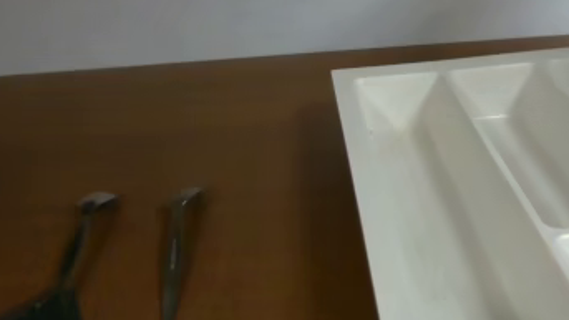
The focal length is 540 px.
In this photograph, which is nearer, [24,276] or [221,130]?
[24,276]

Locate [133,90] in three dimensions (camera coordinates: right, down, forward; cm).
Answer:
(-15.4, -7.3, 57.3)

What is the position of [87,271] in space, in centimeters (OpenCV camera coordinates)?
(-12.3, 6.9, 35.9)

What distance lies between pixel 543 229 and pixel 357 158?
0.381 ft

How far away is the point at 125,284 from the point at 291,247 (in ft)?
0.337

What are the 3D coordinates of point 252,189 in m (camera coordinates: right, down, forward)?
(-0.022, 0.022, 0.410)

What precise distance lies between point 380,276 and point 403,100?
0.226m

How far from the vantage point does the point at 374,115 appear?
17.54 inches

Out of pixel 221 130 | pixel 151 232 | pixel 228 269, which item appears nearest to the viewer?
pixel 228 269

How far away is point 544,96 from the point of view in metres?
0.413

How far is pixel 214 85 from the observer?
56.5cm

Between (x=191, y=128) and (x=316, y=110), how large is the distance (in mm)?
113

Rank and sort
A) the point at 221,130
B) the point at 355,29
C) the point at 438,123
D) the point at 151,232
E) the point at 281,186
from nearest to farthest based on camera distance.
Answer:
the point at 151,232 → the point at 281,186 → the point at 438,123 → the point at 221,130 → the point at 355,29

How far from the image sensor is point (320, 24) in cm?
59.2

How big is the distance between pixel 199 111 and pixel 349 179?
0.182m

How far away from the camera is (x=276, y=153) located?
447mm

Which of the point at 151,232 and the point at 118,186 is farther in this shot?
the point at 118,186

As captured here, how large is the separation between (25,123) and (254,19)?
250 mm

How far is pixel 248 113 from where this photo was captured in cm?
50.6

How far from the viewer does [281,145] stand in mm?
456

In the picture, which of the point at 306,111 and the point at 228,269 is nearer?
the point at 228,269

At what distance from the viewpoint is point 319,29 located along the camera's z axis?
1.954ft

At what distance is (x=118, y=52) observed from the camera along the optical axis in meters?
0.620
